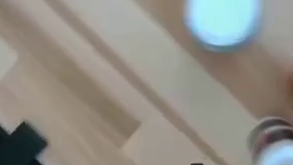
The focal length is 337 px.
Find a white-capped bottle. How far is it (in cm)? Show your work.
Pixel: (223, 9)
Endpoints: (185, 12), (260, 12)
Span in the image = 260 - 185 = 75 px
Actual span ~ 2.8 cm
Depth = focal length * actual span / span in the image = 337 * 2.8 / 75 = 12.6 cm
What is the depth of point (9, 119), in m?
0.260
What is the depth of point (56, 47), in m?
0.242
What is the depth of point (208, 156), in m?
0.244
